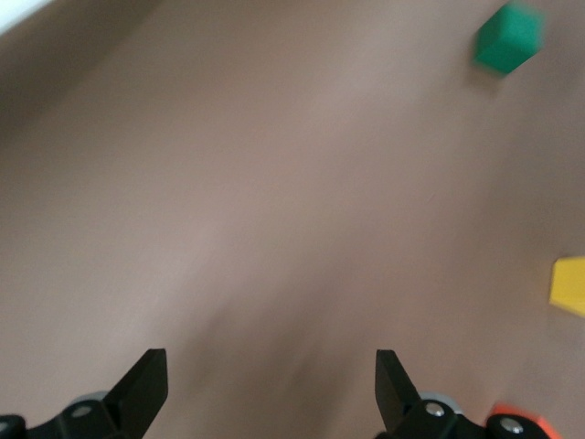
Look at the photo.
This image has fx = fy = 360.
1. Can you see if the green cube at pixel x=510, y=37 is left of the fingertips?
No
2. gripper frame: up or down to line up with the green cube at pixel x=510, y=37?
In the gripper's own frame, pointing straight at the green cube at pixel x=510, y=37 requires the gripper to move up.
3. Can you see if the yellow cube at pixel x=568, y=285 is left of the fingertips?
No
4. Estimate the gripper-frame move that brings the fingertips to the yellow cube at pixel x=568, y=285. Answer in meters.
Shift 0.307 meters right, 0.025 meters down and 0.217 meters forward.
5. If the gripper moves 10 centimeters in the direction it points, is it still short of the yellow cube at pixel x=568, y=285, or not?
Yes
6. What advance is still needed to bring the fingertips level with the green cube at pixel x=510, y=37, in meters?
About 0.258 meters, forward only.
